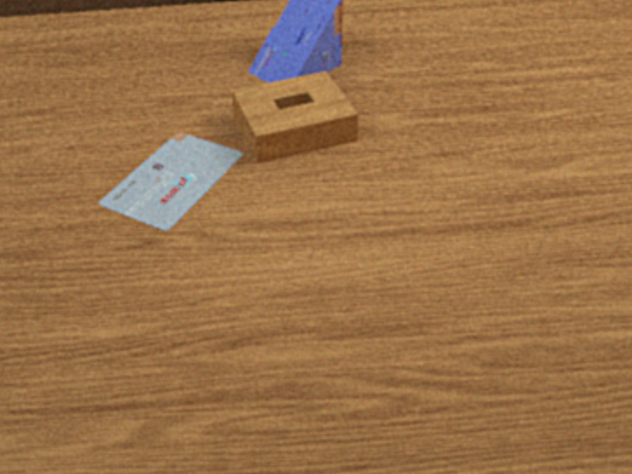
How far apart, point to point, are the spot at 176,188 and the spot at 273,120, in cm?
7.7 centimetres

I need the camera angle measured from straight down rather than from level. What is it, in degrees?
46 deg

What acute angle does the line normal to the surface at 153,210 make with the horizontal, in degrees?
90 deg

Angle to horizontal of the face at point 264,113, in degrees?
1 deg

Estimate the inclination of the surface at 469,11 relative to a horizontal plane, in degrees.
0 deg

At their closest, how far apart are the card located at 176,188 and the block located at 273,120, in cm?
0.6 centimetres

